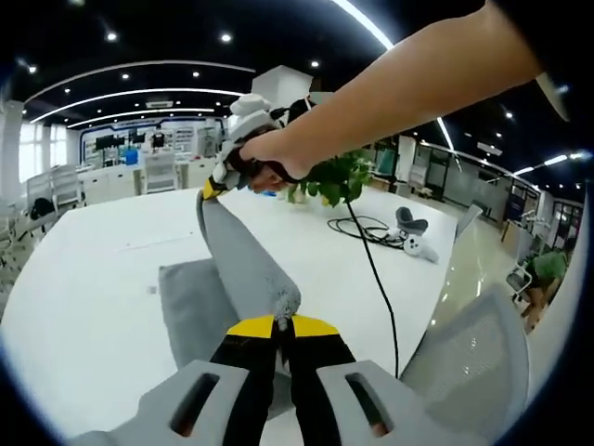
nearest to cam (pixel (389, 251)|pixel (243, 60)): Pixel (389, 251)
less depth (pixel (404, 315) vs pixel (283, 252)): Pixel (404, 315)
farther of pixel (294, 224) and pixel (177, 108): Pixel (177, 108)
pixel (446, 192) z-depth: 194.1 inches
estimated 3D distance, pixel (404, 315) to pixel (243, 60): 169.5 inches
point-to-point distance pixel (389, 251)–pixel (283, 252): 13.4 inches
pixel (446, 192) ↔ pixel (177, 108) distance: 360.8 inches
